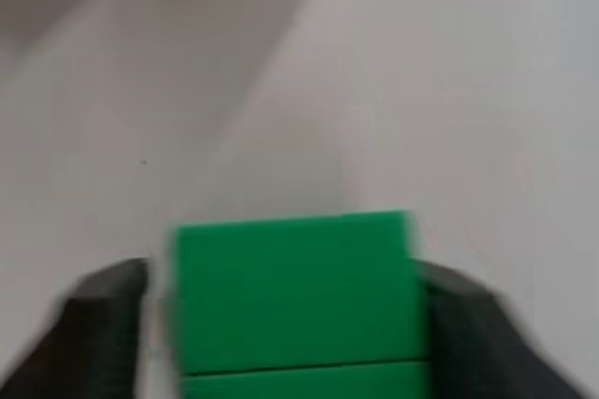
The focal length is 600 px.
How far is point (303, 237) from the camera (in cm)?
8.4
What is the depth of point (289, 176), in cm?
11.1
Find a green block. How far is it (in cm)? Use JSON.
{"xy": [303, 292], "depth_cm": 8.1}
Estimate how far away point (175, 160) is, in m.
0.112
